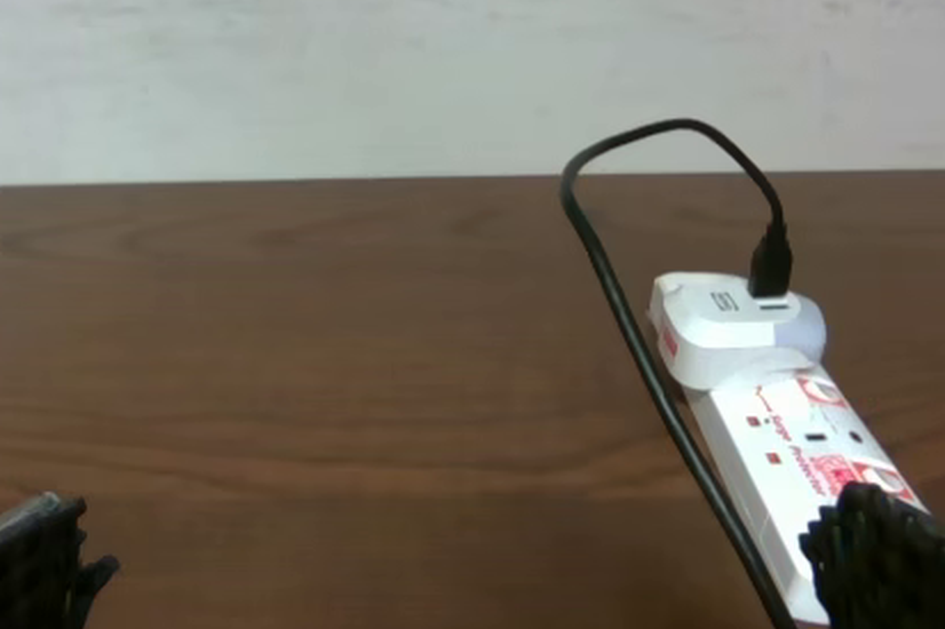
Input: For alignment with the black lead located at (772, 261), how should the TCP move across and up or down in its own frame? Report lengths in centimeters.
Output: right: 15.3 centimeters, then down: 5.7 centimeters
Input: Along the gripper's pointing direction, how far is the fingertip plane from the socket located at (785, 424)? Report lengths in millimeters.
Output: about 196 millimeters
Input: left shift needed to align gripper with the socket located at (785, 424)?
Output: no
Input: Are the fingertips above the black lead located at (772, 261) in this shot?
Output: no
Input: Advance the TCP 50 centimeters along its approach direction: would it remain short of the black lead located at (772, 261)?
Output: no
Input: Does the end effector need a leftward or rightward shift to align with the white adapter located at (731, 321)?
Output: right
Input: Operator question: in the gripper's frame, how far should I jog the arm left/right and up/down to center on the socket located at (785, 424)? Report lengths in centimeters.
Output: right: 15.0 centimeters, then down: 11.2 centimeters
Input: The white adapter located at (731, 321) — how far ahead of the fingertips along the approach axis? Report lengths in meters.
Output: about 0.230 meters
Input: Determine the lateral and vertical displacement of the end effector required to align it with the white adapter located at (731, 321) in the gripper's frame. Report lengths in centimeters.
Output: right: 13.3 centimeters, then down: 8.0 centimeters
